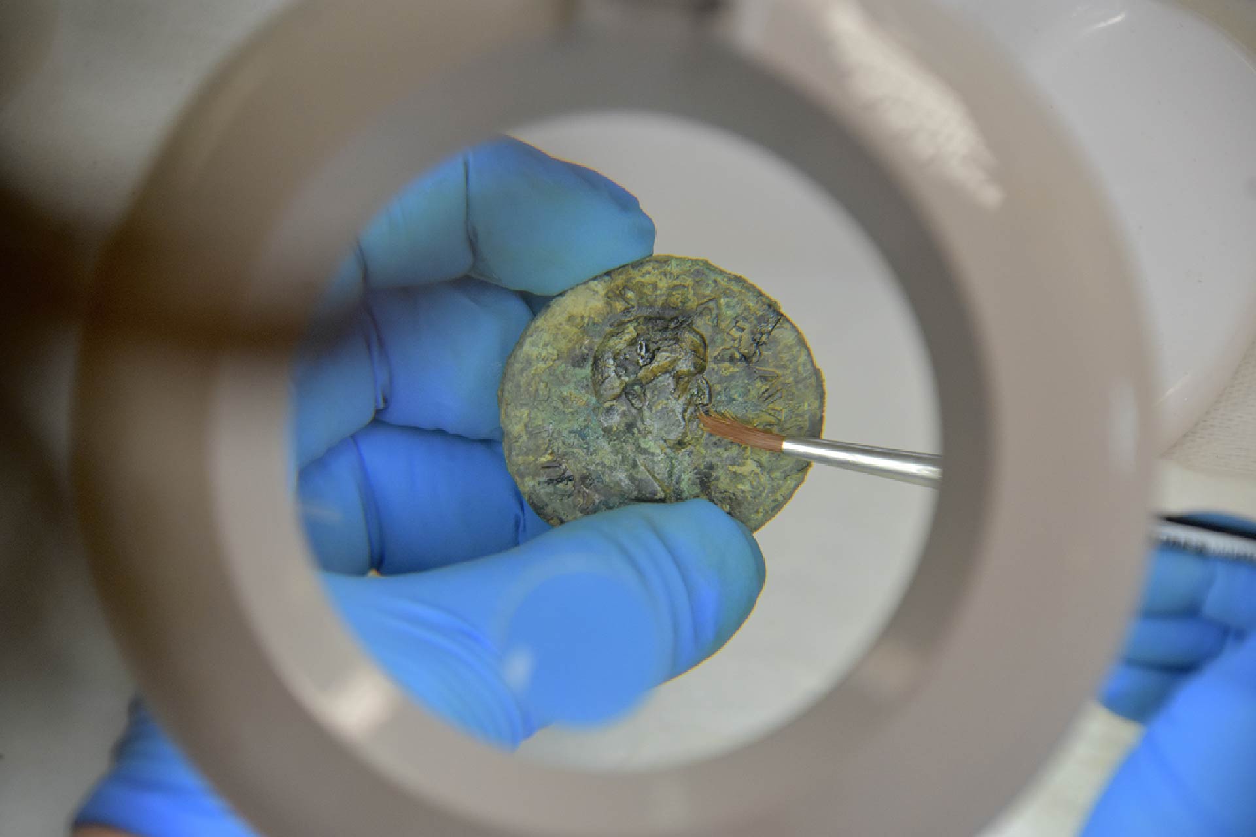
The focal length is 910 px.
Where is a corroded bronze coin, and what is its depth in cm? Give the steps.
Location: (655, 394)
Edges: (502, 414), (818, 371)
Apparent size = √((818 - 502)² + (414 - 371)²) = 319 px
True size ≈ 3.6 cm
Distance = focal length · true size / apparent size = 910 · 3.6 / 319 = 10.3 cm
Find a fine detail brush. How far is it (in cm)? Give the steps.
Location: (834, 453)
Edges: (698, 420), (940, 473)
Apparent size = √((940 - 698)² + (473 - 420)²) = 248 px
True size ≈ 2.4 cm
Distance = focal length · true size / apparent size = 910 · 2.4 / 248 = 8.8 cm
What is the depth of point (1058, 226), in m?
0.052
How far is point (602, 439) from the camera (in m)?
0.102
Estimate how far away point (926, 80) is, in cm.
5.3
